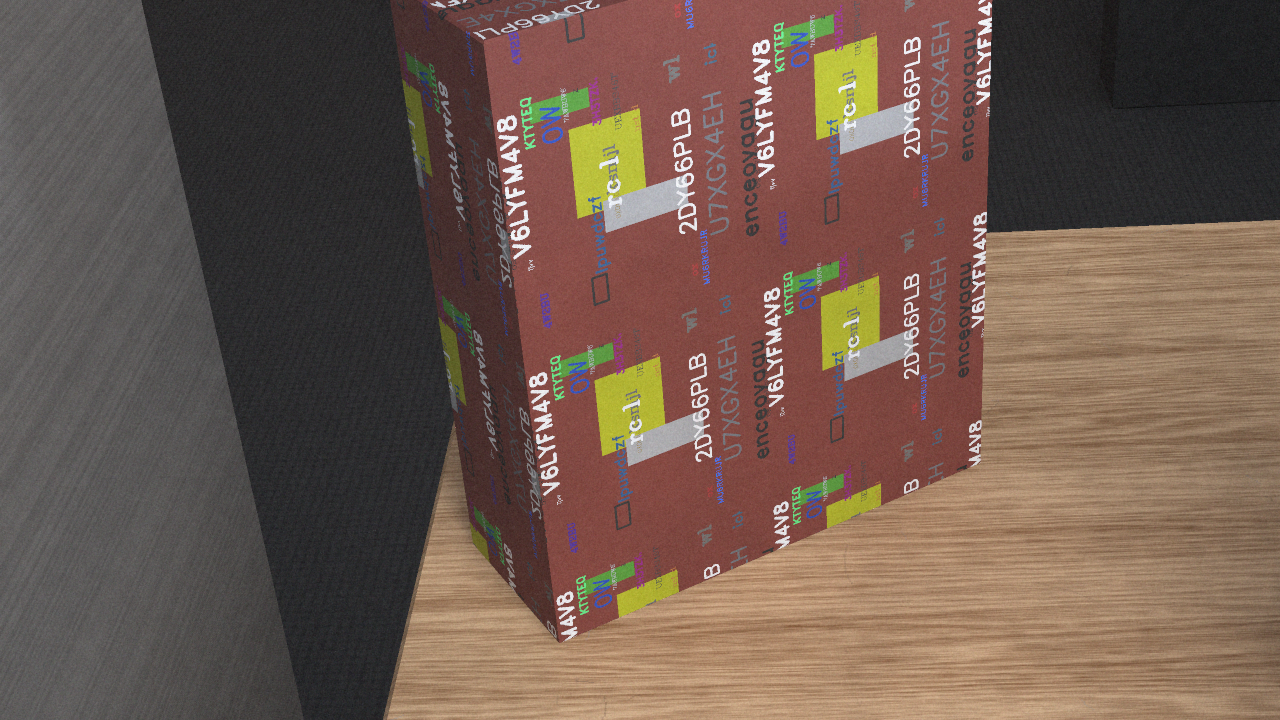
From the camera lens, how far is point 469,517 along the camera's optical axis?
2.112 ft

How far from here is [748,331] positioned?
58.5 centimetres

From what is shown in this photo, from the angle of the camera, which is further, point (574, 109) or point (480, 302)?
point (480, 302)

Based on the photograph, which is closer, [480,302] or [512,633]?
[480,302]

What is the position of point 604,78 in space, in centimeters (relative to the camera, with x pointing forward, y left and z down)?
(51.7, 1.0, -7.8)

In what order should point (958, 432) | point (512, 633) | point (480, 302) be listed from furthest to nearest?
point (958, 432)
point (512, 633)
point (480, 302)

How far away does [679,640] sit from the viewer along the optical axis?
599mm

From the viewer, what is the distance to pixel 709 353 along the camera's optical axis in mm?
580

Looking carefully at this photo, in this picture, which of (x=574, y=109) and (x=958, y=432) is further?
(x=958, y=432)

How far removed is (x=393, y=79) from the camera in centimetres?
279.6

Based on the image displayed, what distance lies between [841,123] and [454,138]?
4.71 inches

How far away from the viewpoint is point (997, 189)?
7.687 ft

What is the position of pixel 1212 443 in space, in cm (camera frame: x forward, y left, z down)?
(66.9, -20.6, 3.0)

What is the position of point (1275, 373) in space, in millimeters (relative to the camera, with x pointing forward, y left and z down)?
(705, -241, 5)

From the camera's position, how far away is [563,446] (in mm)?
567

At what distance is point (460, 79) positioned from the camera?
516mm

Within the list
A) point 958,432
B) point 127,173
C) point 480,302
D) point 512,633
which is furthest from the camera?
point 127,173

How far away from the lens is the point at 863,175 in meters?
0.58

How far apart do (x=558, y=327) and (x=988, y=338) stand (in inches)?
10.02

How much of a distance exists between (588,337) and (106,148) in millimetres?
285

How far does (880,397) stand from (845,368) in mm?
22

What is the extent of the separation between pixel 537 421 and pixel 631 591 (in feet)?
0.27

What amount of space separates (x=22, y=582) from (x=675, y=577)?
8.99 inches
